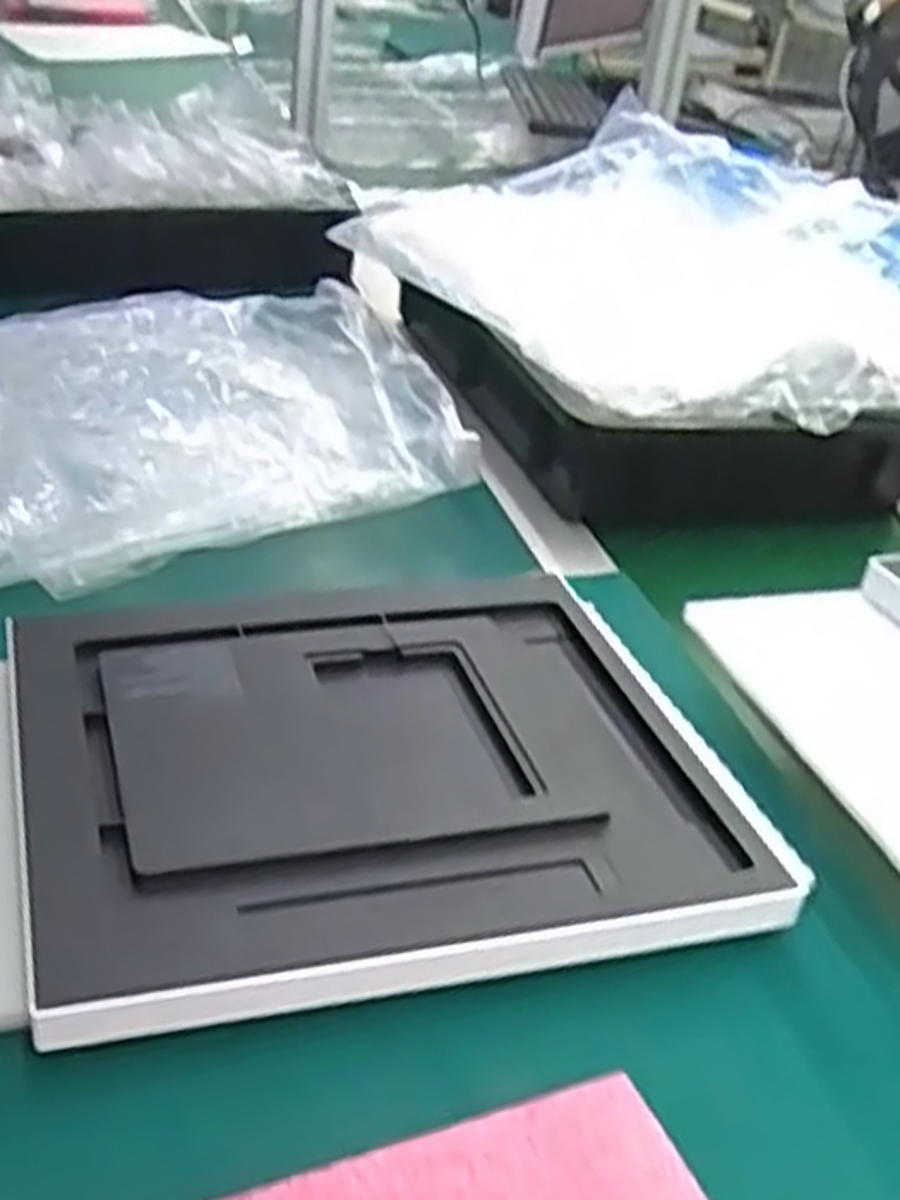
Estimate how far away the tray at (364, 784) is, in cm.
55.3
